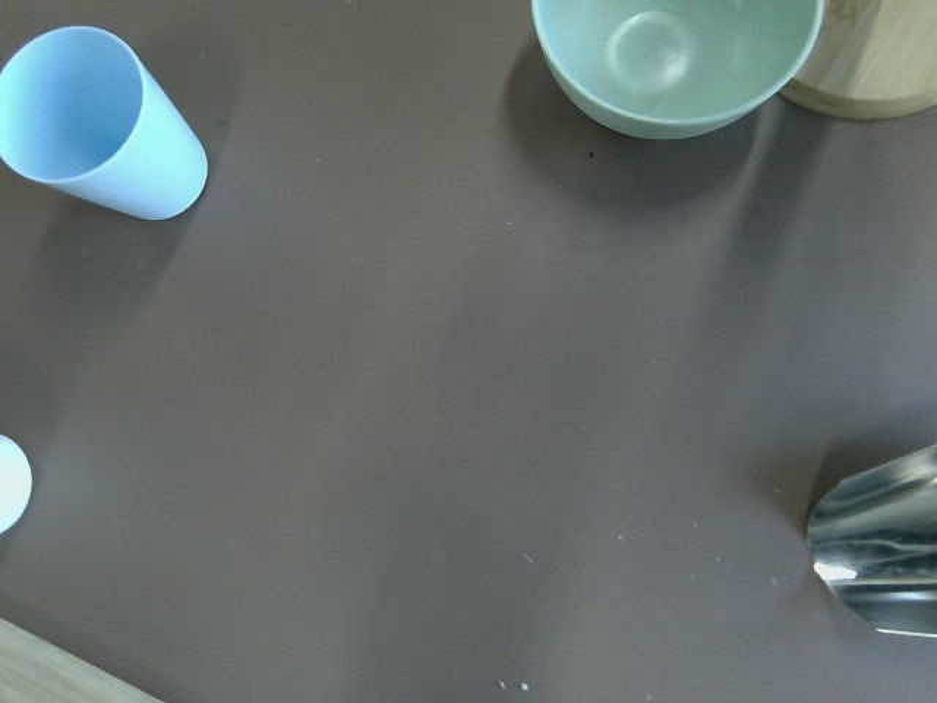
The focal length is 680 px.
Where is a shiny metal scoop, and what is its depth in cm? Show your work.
Position in the image: (873, 526)
Edges: (871, 469), (871, 623)
Span in the image = 623 − 469 = 154 px
Physical span ≈ 7.1 cm
Depth = focal length × physical span / span in the image = 680 × 7.1 / 154 = 31.4 cm
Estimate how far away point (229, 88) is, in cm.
39.3
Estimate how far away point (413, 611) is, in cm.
34.0
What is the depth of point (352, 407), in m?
0.358
